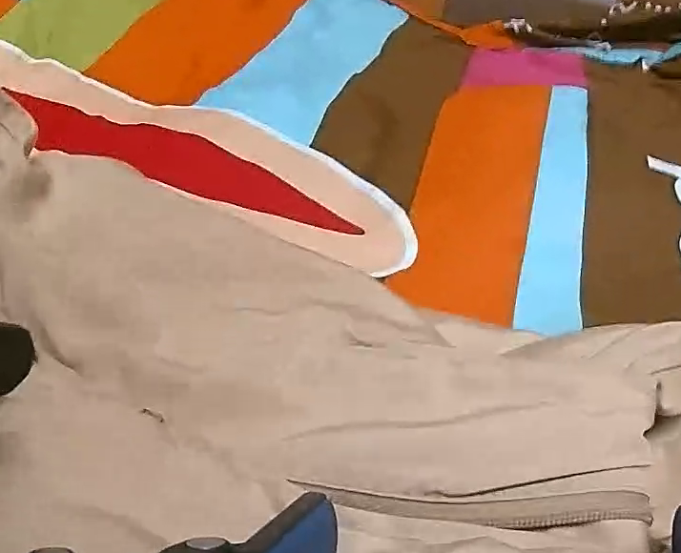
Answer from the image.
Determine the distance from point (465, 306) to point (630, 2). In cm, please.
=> 38.5 centimeters
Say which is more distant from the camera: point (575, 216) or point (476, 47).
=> point (476, 47)
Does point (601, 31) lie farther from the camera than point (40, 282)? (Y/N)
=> Y
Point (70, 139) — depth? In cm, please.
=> 37.0 centimeters
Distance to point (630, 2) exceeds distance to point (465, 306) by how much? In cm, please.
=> 22.7 centimeters
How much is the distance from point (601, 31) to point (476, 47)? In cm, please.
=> 11.2 centimeters
